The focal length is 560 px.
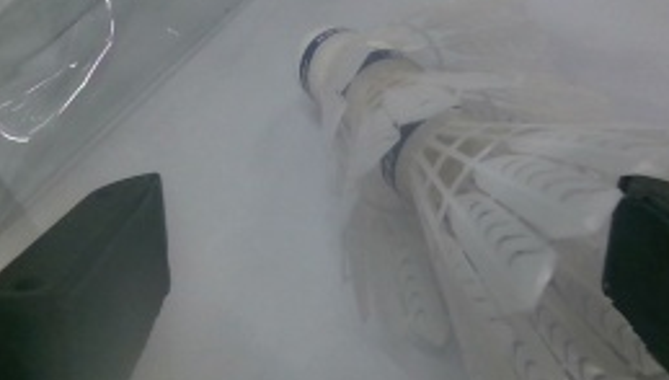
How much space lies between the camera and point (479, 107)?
12.2 cm

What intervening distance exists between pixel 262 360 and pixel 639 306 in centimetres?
9.8

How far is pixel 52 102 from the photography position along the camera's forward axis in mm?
272

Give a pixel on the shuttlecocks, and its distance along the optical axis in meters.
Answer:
(461, 179), 0.099 meters

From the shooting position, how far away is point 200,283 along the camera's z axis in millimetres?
174

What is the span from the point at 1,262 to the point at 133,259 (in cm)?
17.2

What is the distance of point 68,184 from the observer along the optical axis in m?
0.231

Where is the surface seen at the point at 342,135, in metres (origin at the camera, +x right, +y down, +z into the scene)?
(0.002, -0.014, 0.144)

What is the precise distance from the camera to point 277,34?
22.4 centimetres

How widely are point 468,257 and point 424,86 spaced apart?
0.144 ft

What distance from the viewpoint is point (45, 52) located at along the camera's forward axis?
304 millimetres

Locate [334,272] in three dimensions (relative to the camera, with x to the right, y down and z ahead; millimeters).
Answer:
(0, 23, 156)

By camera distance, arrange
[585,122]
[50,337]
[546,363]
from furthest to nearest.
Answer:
[585,122] > [546,363] > [50,337]

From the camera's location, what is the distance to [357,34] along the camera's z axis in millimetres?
162

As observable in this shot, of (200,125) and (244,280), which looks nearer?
(244,280)

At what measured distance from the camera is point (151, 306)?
9.3cm

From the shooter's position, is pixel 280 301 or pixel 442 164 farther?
pixel 280 301

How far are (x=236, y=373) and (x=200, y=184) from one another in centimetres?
7.1
